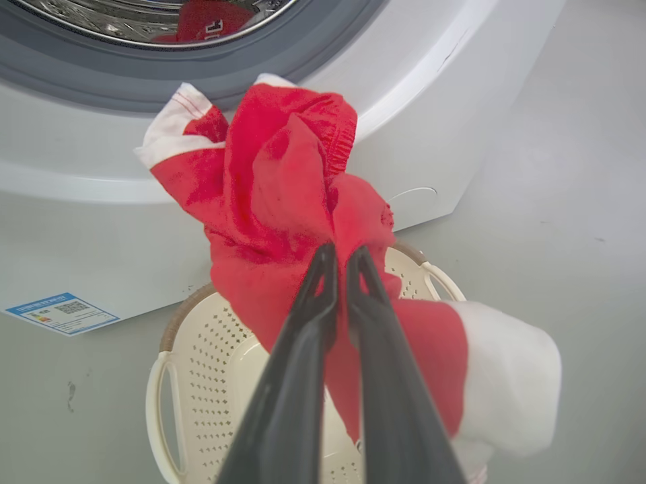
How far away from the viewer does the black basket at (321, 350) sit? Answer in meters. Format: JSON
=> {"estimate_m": null}
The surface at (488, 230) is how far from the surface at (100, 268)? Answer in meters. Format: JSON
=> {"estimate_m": 0.570}
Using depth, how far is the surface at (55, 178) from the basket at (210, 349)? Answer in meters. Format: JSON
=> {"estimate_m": 0.241}
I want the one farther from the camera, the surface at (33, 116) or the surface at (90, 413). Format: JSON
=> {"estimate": "surface at (90, 413)"}
